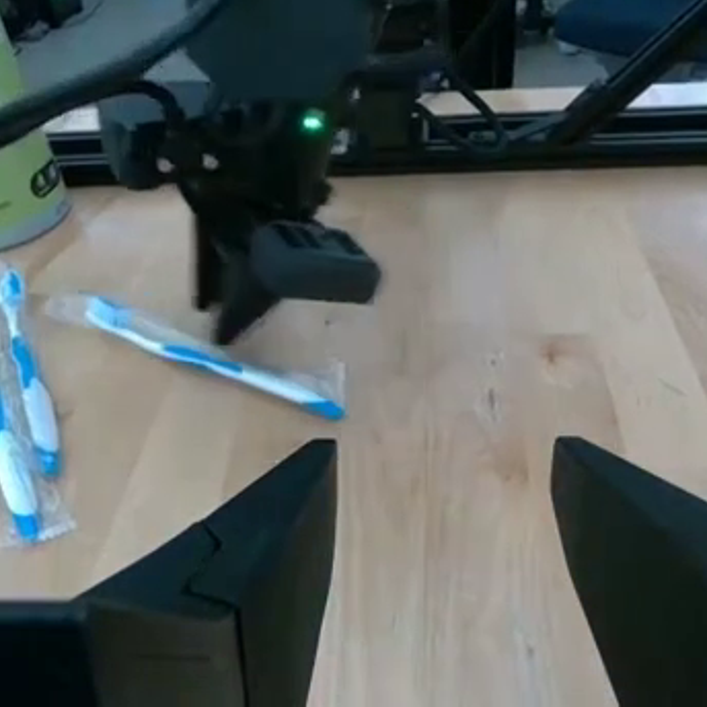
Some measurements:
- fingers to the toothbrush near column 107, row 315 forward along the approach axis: 29.3 centimeters
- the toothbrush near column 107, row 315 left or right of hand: left
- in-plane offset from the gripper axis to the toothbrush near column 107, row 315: 17.8 centimeters to the left; 6.8 centimeters down
